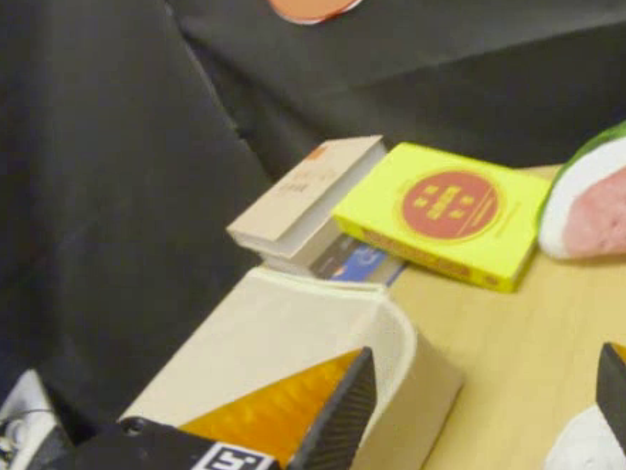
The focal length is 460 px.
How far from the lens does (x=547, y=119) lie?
25.09 inches

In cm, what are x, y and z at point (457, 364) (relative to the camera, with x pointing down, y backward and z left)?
(15.4, -43.6, -13.4)

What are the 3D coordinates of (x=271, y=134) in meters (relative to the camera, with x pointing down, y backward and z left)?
(-0.266, -1.080, 0.106)

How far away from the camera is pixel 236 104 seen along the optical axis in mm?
1085

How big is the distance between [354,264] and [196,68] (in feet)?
2.529

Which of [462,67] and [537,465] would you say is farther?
[462,67]

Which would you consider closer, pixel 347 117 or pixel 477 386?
pixel 477 386

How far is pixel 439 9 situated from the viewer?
62.1 cm

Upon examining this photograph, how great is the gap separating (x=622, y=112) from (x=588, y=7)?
199 mm

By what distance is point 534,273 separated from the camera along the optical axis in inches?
18.36

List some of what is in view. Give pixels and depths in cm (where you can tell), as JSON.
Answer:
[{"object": "box", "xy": [267, 332]}, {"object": "pale book", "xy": [305, 193], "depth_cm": 67.4}, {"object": "yellow book", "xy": [446, 213], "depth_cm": 53.1}]

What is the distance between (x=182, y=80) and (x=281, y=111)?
0.295 m

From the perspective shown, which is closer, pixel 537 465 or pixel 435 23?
pixel 537 465

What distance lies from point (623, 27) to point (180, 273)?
1.080 metres

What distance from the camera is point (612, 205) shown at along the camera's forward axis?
14.69 inches

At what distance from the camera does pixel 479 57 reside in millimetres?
637

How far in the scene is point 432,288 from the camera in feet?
1.783

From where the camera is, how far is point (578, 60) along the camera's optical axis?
0.537m
